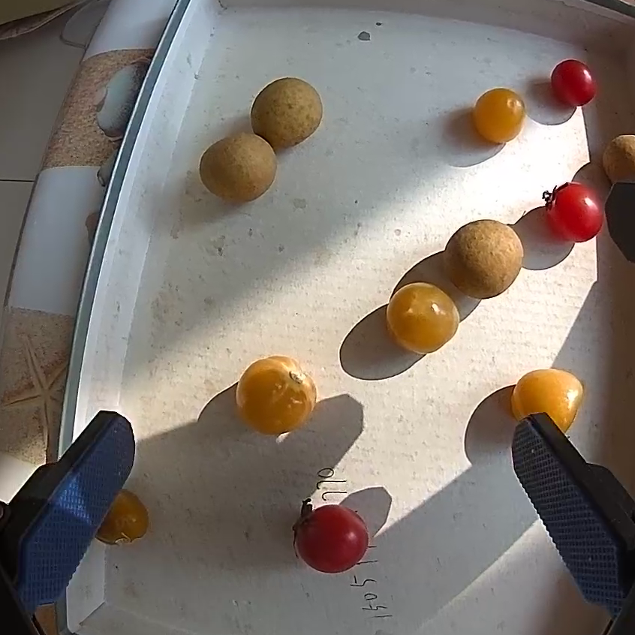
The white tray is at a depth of 0.167 m.
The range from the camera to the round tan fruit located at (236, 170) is 0.151 m.
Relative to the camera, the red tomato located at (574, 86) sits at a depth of 0.158 m.
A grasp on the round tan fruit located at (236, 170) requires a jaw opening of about 0.027 m.
